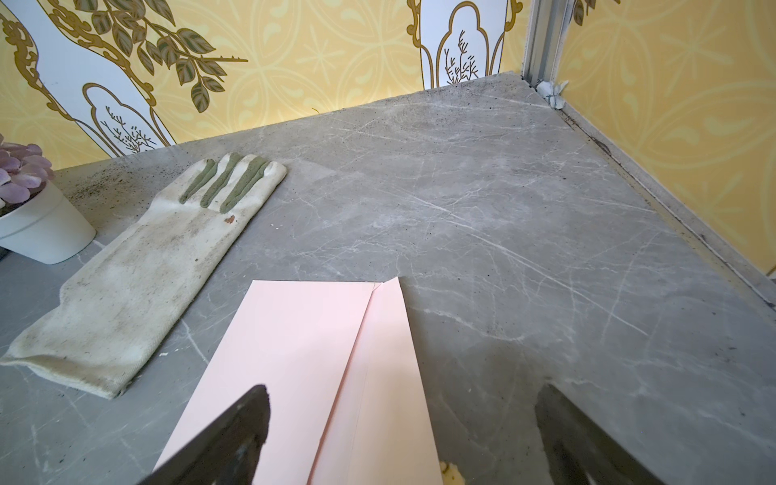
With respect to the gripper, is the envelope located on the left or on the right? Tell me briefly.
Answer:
From the hand's current position, the envelope is to the left.
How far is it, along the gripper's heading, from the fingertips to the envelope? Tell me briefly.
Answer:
The envelope lies ahead of the gripper tips, along the gripper axis, by 7.7 centimetres.
